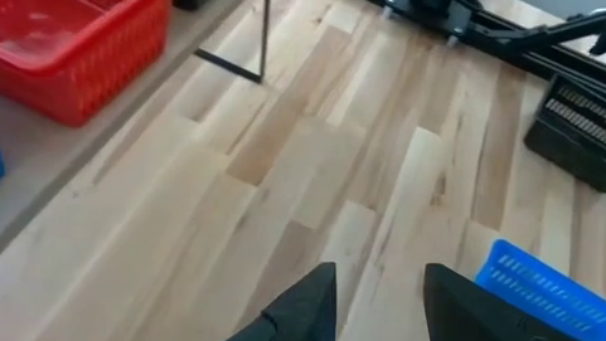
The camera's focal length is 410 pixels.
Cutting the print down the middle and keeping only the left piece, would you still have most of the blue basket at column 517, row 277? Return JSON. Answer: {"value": "no"}
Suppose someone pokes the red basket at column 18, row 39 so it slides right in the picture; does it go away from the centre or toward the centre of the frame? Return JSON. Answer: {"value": "toward the centre"}
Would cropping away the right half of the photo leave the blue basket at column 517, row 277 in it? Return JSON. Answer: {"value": "no"}
